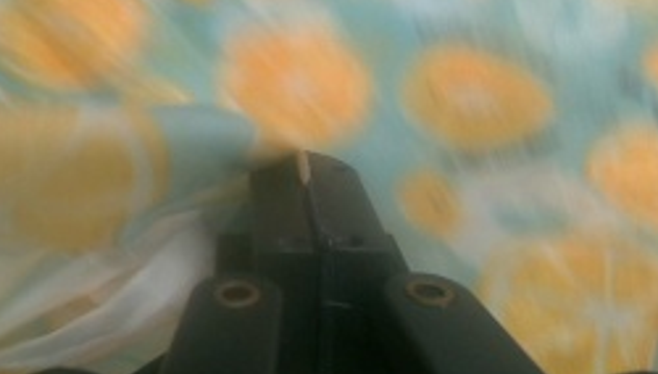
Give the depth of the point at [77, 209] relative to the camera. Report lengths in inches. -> ~5.7 inches.
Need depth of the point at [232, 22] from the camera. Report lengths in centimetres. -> ~18.6 centimetres.
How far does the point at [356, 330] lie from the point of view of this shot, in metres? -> ~0.082 metres.
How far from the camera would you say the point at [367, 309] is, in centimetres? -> ~8.2 centimetres.
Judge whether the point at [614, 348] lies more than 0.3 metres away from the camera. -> Nope.
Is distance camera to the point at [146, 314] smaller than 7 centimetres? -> Nope.
